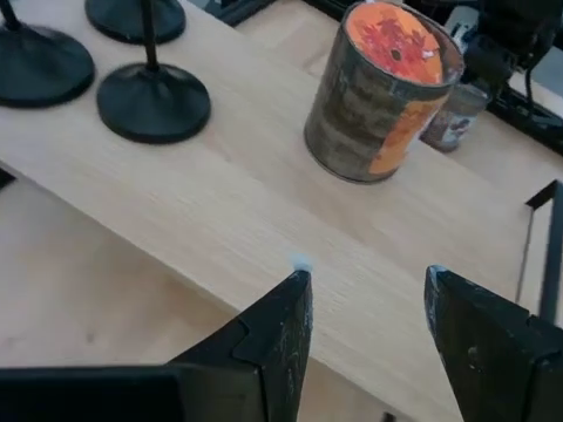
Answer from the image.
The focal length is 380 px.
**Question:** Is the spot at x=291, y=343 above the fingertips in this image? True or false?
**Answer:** False.

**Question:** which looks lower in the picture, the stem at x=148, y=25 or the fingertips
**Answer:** The fingertips.

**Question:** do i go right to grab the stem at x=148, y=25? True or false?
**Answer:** False

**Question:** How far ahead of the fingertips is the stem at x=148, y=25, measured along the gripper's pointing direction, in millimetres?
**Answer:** 126 millimetres.

